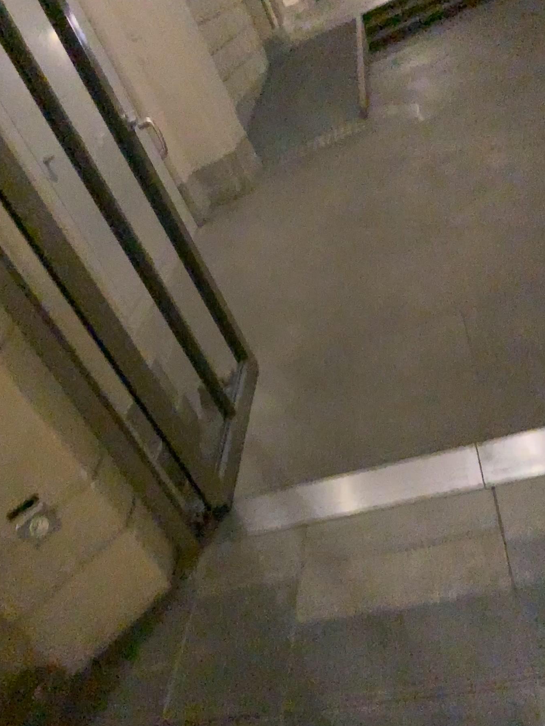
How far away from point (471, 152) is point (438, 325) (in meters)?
1.85

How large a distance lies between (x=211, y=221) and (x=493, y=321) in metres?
2.94

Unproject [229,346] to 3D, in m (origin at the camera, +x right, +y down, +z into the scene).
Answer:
(-0.17, -0.07, 2.51)

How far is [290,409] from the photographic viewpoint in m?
2.29

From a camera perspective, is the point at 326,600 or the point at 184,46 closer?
the point at 326,600

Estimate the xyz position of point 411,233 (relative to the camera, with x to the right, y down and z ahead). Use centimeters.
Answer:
(67, -63, 312)

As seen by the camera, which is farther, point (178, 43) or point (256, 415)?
point (178, 43)

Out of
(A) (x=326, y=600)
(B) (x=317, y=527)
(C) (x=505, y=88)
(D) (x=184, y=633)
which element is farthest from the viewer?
(C) (x=505, y=88)

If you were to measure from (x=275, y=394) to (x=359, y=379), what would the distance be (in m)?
0.34

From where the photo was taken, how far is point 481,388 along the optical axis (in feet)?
6.36

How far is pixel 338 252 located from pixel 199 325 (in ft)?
3.56

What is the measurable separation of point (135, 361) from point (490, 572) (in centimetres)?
102

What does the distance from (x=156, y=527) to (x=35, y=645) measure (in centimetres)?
42

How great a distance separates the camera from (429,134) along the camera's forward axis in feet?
14.4

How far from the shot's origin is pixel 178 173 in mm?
4890

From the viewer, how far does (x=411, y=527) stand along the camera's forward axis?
63.4 inches

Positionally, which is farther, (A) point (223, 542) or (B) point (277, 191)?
(B) point (277, 191)

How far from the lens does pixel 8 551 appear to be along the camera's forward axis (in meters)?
1.52

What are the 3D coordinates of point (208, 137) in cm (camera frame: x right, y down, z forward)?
(-49, -171, 487)

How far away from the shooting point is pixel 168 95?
15.2 ft

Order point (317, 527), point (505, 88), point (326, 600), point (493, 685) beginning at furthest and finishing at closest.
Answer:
point (505, 88) → point (317, 527) → point (326, 600) → point (493, 685)

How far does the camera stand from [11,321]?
149 centimetres

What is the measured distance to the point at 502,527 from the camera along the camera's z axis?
1499 millimetres
